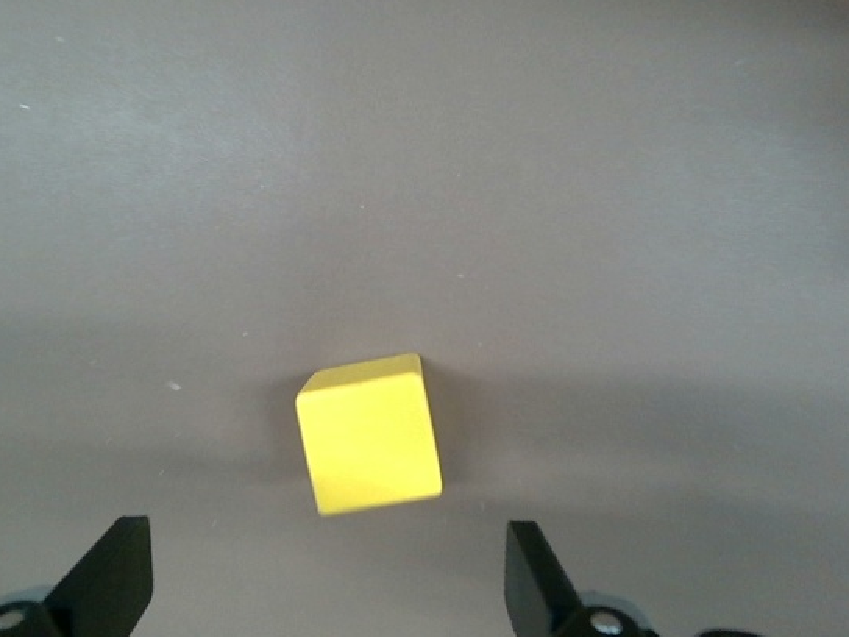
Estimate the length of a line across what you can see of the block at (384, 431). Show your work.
Real size ≈ 5.0 cm
Edges: (303, 447), (432, 422)
Apparent size = √((432 − 303)² + (447 − 422)²) = 131 px
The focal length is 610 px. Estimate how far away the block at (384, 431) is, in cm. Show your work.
Depth = focal length × real size / apparent size = 610 × 5.0 / 131 = 23.3 cm
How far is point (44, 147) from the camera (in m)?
0.275
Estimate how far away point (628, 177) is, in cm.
26.2
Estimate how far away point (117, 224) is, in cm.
27.6
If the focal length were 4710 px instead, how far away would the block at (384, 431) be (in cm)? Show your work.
Depth = focal length × real size / apparent size = 4710 × 5.0 / 131 = 179.8 cm
